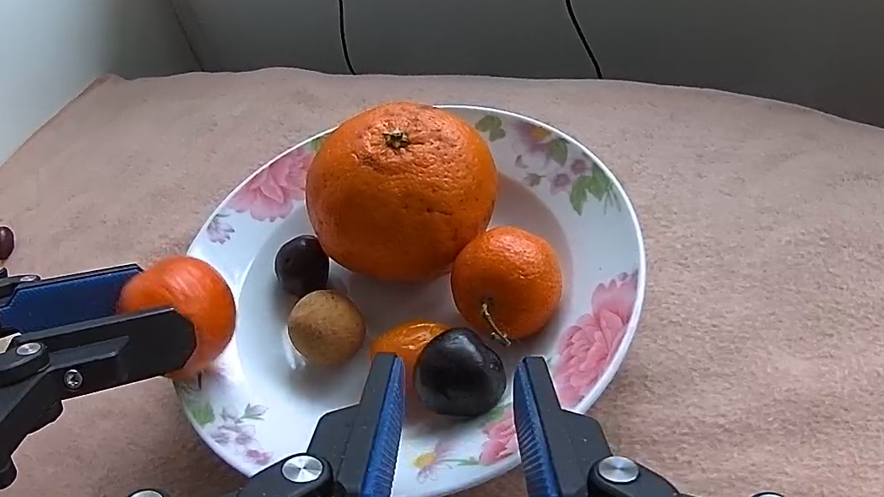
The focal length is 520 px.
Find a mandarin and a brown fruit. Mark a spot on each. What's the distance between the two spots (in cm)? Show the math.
Mandarin: at (507, 281), depth ~ 15.9 cm
Brown fruit: at (326, 327), depth ~ 17.1 cm
Difference across the image ~ 6.2 cm
Depth difference = 17.1 - 15.9 = 1.2 cm
Total distance = sqrt(difference across the image**2 + depth difference**2) = sqrt(6.2**2 + 1.2**2) = 6.3 cm
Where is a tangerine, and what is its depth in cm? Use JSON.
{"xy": [197, 298], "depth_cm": 14.0}
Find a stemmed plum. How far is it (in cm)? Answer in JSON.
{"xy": [459, 374], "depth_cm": 14.3}
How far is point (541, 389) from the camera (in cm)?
10.3
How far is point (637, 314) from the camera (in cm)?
14.5
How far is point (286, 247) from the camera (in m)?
0.203
